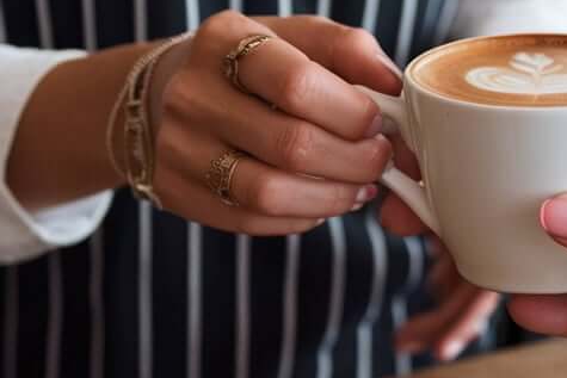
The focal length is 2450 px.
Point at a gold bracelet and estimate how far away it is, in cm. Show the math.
Location: (137, 124)
Edges: (133, 192), (146, 50)
Size in pixels = sqrt((146 - 133)**2 + (192 - 50)**2) = 143 px
Real size ~ 5.8 cm
Depth = focal length * real size / size in pixels = 2450 * 5.8 / 143 = 99.4 cm
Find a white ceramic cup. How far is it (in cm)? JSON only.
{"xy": [523, 175], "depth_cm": 86.0}
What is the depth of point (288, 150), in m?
0.909
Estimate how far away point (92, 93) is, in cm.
101.4
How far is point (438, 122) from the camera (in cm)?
86.0
